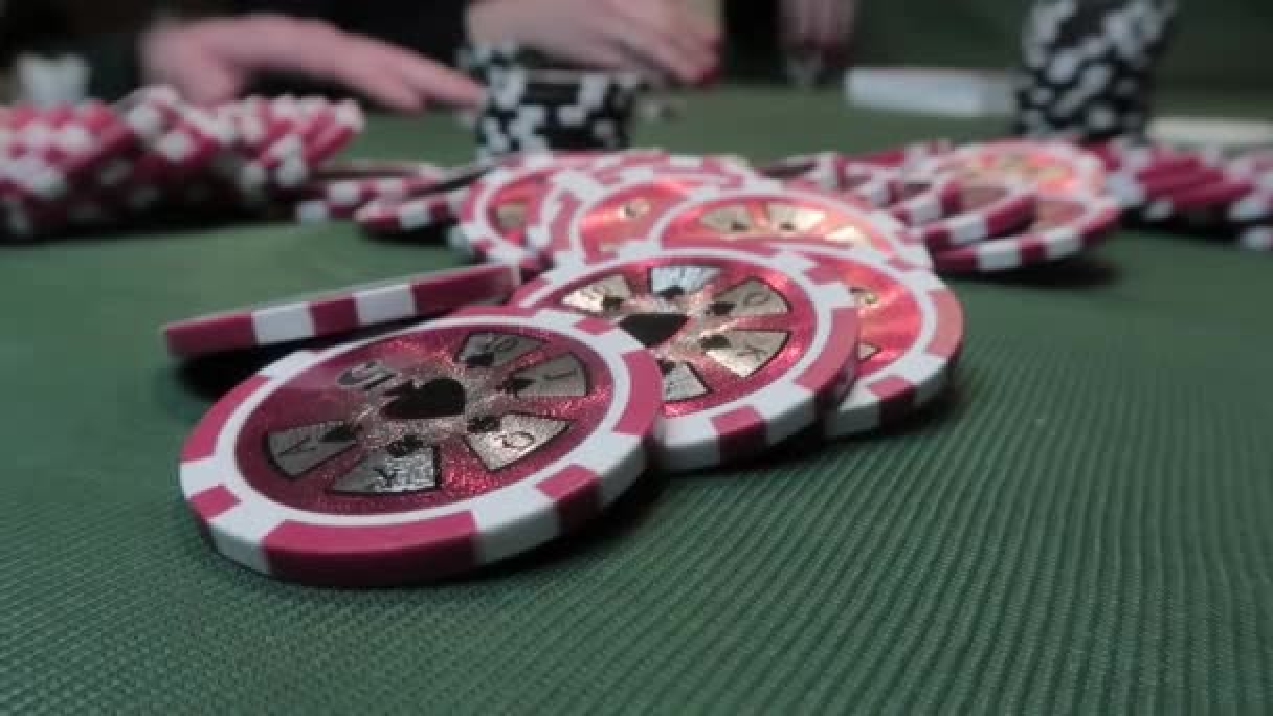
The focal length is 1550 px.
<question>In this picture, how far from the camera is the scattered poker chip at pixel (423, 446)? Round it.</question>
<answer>13 cm</answer>
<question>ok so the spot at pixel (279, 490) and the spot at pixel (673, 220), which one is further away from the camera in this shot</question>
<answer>the spot at pixel (673, 220)</answer>
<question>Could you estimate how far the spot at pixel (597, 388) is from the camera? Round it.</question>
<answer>13 cm</answer>
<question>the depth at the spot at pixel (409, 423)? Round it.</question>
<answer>13 cm</answer>
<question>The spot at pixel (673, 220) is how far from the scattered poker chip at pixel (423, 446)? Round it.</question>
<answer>6 cm</answer>
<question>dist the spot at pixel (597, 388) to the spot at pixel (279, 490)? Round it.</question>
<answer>3 cm</answer>
